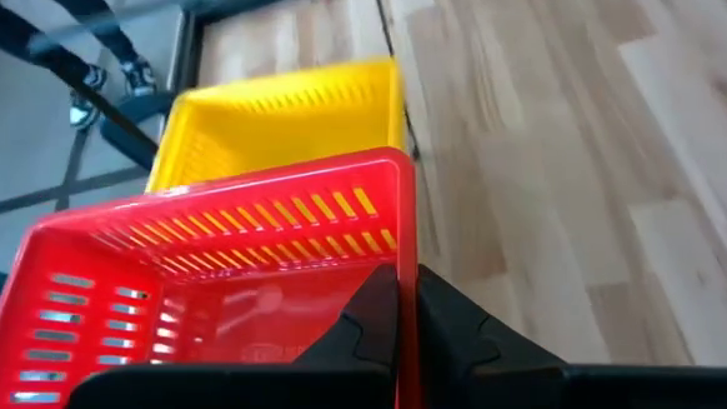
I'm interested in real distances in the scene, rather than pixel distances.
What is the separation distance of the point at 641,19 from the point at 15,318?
46.7cm

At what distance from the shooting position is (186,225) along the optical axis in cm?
15.3

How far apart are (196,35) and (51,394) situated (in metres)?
0.481

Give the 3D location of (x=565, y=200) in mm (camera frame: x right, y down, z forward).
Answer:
(150, -3, 296)

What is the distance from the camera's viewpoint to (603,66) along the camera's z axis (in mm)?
338

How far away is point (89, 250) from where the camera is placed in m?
0.167

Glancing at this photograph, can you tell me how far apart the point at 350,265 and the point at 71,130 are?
7.571 feet

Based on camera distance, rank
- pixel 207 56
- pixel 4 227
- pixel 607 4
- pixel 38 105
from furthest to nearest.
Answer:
pixel 38 105, pixel 4 227, pixel 207 56, pixel 607 4

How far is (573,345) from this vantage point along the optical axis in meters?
0.251

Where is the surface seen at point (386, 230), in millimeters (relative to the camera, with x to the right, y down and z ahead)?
(9, 10, 148)

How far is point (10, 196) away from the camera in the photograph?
186.7 centimetres

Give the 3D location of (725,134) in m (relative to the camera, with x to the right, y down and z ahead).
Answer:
(0.260, -0.050, 0.283)

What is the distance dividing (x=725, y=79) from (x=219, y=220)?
376 millimetres

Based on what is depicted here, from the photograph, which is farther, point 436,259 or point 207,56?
point 207,56

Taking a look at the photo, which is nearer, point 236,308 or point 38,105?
point 236,308

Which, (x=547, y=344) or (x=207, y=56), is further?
(x=207, y=56)

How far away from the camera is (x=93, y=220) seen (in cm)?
15.3

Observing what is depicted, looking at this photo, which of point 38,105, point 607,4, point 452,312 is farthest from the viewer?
point 38,105

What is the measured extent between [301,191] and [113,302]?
0.103 m

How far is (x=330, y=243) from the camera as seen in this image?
0.157 meters

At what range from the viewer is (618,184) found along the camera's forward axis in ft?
0.949

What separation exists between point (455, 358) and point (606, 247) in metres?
0.259

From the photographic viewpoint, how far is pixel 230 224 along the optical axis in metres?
0.151
